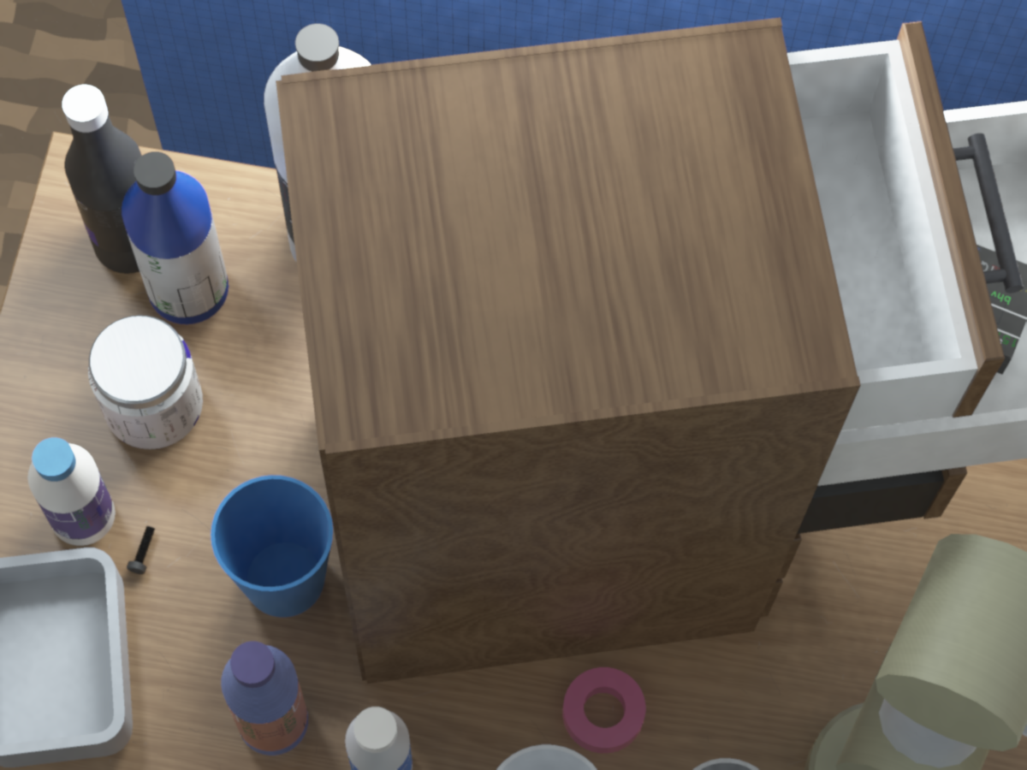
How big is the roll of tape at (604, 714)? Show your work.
Actual size ≈ 6.5 cm
Opposite edges: (604, 667), (604, 753)
Size in the image = 753 − 667 = 86 px
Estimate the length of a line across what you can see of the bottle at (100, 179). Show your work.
Actual size ≈ 5.1 cm
Opposite edges: (69, 180), (135, 178)
Size in the image = √((135 − 69)² + (180 − 178)²) = 66 px
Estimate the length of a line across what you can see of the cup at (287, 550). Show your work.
Actual size ≈ 10.5 cm
Opposite edges: (233, 489), (322, 590)
Size in the image = √((322 − 233)² + (590 − 489)²) = 135 px
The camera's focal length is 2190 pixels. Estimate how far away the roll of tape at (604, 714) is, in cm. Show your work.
Depth = focal length × actual size / size in the image = 2190 × 6.5 / 86 = 165.5 cm
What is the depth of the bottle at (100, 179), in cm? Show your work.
Depth = focal length × actual size / size in the image = 2190 × 5.1 / 66 = 169.2 cm
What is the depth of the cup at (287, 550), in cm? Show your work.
Depth = focal length × actual size / size in the image = 2190 × 10.5 / 135 = 170.3 cm
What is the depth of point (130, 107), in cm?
294.1
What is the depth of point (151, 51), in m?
2.125
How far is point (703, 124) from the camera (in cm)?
129.3
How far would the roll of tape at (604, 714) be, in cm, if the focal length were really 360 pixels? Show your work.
Depth = focal length × actual size / size in the image = 360 × 6.5 / 86 = 27.2 cm
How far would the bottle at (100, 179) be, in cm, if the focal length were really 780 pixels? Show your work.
Depth = focal length × actual size / size in the image = 780 × 5.1 / 66 = 60.3 cm
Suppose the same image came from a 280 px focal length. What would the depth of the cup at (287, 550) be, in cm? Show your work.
Depth = focal length × actual size / size in the image = 280 × 10.5 / 135 = 21.8 cm
